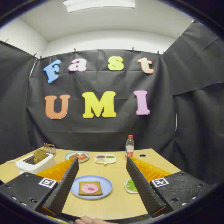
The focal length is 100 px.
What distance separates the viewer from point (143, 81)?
1.09 m

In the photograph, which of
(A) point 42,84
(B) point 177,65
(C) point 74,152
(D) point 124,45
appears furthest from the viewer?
(D) point 124,45

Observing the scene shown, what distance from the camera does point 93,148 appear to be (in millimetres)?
997

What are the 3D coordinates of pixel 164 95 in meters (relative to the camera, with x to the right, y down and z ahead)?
(0.619, -0.219, 1.060)

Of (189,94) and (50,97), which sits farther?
(50,97)

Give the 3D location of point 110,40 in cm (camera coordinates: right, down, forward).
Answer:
(0.4, -127.1, 114.1)

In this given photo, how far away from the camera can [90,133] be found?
1010 mm

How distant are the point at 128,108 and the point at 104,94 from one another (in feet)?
0.99

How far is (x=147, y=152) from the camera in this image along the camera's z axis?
828 mm

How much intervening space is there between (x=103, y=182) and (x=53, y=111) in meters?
0.97

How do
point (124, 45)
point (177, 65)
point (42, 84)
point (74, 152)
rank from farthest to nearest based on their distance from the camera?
1. point (124, 45)
2. point (42, 84)
3. point (177, 65)
4. point (74, 152)

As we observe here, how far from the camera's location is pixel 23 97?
2.736 ft

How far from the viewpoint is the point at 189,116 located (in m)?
0.81

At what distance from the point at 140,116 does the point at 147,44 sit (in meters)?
1.32

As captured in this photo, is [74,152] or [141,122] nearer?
[74,152]

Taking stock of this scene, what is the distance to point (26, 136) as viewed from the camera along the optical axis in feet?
2.71

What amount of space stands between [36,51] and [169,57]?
6.507 feet

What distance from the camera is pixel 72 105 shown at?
1.02 m

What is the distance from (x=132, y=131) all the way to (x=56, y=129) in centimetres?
84.4

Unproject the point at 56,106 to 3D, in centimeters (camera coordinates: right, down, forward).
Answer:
(-61.6, -7.8, 100.2)

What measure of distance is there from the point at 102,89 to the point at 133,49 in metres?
0.83

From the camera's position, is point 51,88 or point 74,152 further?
point 51,88

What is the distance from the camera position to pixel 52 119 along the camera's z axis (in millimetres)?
976
